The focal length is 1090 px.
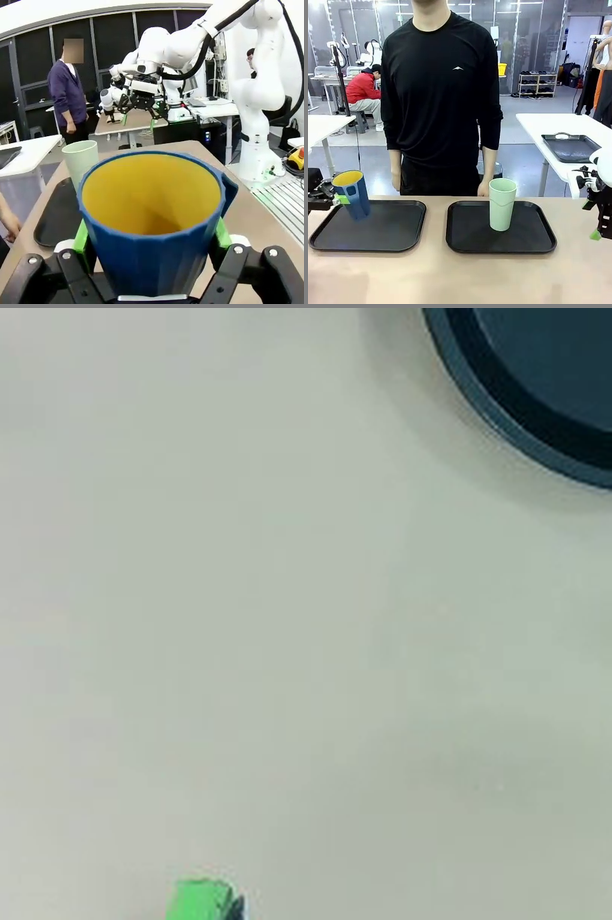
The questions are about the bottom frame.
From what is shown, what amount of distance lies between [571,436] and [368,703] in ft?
0.281

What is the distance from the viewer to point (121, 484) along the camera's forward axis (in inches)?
10.42

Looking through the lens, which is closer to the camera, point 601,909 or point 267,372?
point 267,372

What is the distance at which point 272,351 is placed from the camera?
0.261 metres

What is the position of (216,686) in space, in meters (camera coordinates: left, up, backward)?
(0.023, -0.018, -0.277)

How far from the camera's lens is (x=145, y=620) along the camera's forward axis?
0.892 feet

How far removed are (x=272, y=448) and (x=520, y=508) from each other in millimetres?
65

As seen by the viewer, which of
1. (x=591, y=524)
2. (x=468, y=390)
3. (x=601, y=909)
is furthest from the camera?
(x=601, y=909)

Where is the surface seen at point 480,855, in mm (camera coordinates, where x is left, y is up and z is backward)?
(-47, -67, -293)

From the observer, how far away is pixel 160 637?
0.273 m

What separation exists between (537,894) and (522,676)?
0.065 meters

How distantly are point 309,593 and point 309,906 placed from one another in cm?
8.7

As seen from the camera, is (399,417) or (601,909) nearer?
(399,417)

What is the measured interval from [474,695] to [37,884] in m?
0.129

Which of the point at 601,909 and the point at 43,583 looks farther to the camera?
the point at 601,909

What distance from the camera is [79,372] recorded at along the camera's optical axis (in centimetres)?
25.8

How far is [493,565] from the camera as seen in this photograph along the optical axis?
0.276 m

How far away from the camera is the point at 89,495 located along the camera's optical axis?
264 millimetres

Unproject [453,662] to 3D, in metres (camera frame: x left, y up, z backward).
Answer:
(-0.038, -0.013, -0.281)

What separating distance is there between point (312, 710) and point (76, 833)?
0.071 m

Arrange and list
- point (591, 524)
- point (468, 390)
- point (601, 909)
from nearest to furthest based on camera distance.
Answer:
point (468, 390)
point (591, 524)
point (601, 909)

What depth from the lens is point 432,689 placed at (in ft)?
0.924

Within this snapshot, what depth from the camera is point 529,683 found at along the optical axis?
28.4 centimetres
